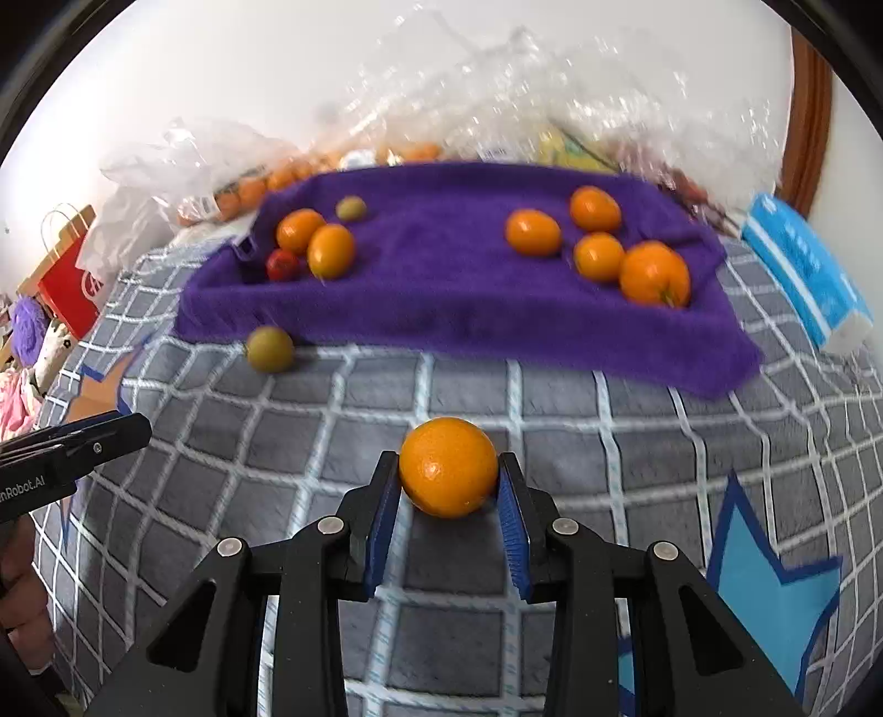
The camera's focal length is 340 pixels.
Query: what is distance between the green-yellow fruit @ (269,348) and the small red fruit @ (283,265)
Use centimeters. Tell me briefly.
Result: 8.3 cm or so.
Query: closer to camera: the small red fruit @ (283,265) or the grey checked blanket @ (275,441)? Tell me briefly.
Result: The grey checked blanket is the nearer one.
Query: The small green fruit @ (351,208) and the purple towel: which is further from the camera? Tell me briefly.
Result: the small green fruit
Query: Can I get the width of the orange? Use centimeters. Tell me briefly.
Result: I'd put it at 3.2 cm.
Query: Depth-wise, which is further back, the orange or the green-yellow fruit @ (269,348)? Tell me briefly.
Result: That's the green-yellow fruit.
